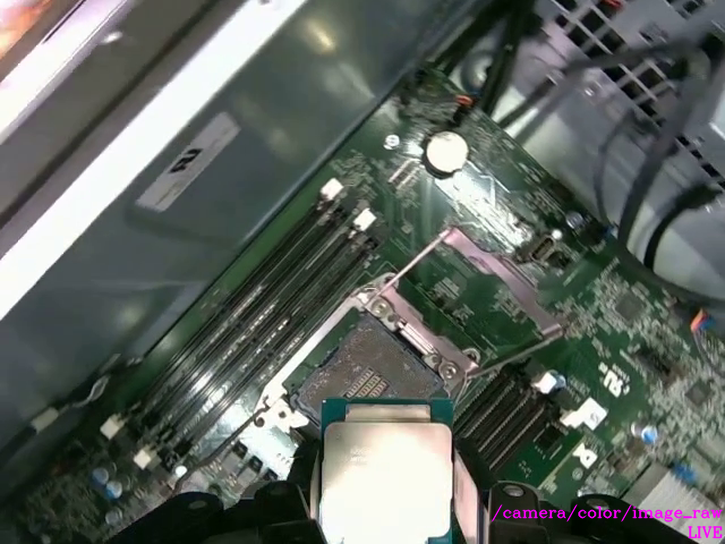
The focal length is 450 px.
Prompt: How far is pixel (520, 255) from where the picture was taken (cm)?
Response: 22.8 centimetres

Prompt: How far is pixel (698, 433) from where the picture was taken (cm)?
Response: 23.1 centimetres

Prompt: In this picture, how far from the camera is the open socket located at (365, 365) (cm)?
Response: 22.1 centimetres

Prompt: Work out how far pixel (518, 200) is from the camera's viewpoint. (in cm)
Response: 22.8 centimetres

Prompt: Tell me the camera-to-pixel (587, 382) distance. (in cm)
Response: 22.9 centimetres

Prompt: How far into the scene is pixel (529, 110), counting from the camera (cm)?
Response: 24.4 centimetres

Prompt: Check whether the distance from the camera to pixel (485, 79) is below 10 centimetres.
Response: no

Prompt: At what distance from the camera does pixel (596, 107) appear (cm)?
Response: 24.3 centimetres

